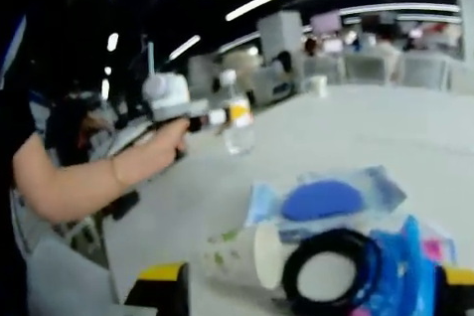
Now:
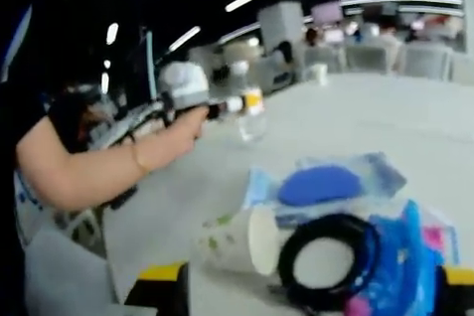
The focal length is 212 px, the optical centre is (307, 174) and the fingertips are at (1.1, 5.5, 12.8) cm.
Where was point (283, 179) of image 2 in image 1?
[286, 194]
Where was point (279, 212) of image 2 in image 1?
[282, 227]
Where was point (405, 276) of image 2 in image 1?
[406, 288]
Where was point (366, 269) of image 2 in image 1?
[368, 282]
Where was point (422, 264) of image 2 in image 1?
[422, 277]
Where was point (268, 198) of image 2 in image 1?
[271, 213]
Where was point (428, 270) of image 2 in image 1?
[428, 282]
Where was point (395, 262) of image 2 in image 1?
[396, 275]
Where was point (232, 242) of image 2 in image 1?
[237, 258]
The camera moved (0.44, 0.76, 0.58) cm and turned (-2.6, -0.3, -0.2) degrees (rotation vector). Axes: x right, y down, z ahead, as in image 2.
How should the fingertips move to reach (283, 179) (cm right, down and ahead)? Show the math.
In image 1: (286, 194)
Lens distortion: small
Corrected for the turn = (286, 194) rotated by (2.6, 0.3, 0.2) degrees = (287, 184)
Disparity in y = 184 - 179 = 5 px, too small to triangulate
Depth by eye ≈ 32.0 cm
Right of the camera = (x - centre x) × depth / focal length = (283 - 307) × 32.0 / 212 = -3.6 cm
Down from the camera = (y - centre y) × depth / focal length = (179 - 174) × 32.0 / 212 = 0.8 cm
Offset = (right, down, depth) - fingertips = (-3.6, 0.8, 32.0) - (1.1, 5.5, 12.8) = (-4.7, -4.7, 19.2) cm
Between the fingers? no
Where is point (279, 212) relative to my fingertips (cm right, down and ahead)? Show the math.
In image 1: (282, 227)
Lens distortion: small
Corrected for the turn = (282, 227) rotated by (2.6, 0.3, 0.2) degrees = (283, 217)
Disparity in y = 217 - 212 = 5 px, too small to triangulate
Depth by eye ≈ 26.2 cm
Right of the camera = (x - centre x) × depth / focal length = (279 - 307) × 26.2 / 212 = -3.5 cm
Down from the camera = (y - centre y) × depth / focal length = (212 - 174) × 26.2 / 212 = 4.7 cm
Offset = (right, down, depth) - fingertips = (-3.5, 4.7, 26.2) - (1.1, 5.5, 12.8) = (-4.6, -0.8, 13.4) cm
Between the fingers? no
